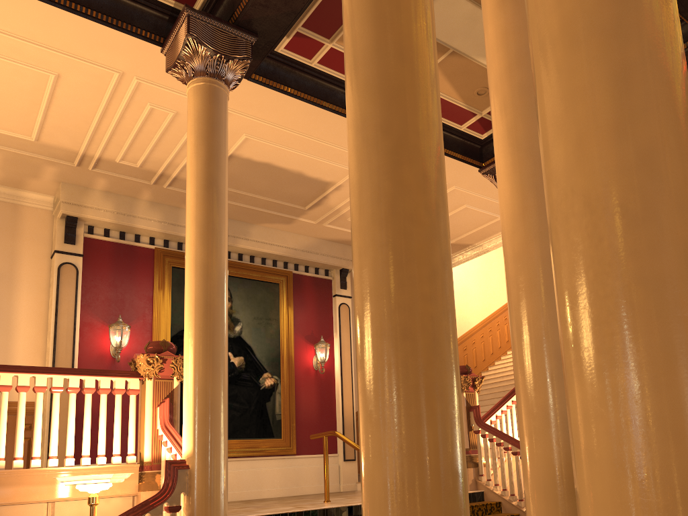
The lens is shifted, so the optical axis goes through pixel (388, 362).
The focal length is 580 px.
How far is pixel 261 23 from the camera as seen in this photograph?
5.23 meters

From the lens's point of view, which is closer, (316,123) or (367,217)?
(367,217)

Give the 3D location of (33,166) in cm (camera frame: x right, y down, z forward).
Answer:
(-497, -270, 809)

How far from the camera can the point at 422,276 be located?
1.88 m

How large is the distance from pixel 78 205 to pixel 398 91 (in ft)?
27.0

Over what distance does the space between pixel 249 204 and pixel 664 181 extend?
9149mm

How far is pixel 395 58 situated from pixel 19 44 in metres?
5.79

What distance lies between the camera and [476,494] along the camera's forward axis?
25.7ft

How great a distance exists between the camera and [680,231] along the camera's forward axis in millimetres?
1212

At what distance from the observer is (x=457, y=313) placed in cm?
1414

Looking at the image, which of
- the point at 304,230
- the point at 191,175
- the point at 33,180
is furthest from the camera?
the point at 304,230

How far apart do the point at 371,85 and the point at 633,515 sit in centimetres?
162

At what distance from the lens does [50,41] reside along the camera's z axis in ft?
19.2

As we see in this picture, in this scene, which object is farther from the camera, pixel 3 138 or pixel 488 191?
pixel 488 191

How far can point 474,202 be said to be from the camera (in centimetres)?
1007

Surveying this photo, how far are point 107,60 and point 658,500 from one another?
7048 millimetres

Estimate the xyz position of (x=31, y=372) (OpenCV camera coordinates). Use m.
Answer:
(-3.12, 0.09, 5.09)

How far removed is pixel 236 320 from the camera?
10.3m

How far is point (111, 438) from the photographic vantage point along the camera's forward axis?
8710 mm

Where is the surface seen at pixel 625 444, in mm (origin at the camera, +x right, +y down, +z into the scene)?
(476, 165, 1172)

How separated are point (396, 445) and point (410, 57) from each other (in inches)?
52.4

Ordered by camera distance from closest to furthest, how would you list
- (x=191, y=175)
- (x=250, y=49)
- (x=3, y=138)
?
(x=191, y=175), (x=250, y=49), (x=3, y=138)

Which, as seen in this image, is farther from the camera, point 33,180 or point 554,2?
point 33,180
